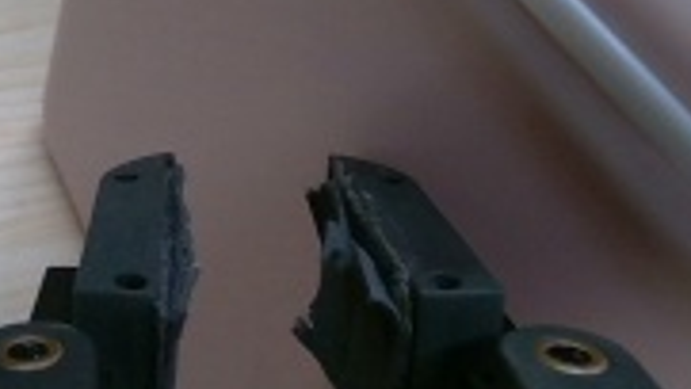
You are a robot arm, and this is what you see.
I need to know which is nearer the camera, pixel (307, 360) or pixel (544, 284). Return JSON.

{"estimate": "pixel (544, 284)"}

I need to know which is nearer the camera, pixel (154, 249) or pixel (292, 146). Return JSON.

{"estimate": "pixel (154, 249)"}

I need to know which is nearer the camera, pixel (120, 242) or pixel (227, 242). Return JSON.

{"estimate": "pixel (120, 242)"}

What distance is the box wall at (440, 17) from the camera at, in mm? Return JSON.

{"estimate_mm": 87}

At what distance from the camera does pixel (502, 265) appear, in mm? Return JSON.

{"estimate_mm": 91}

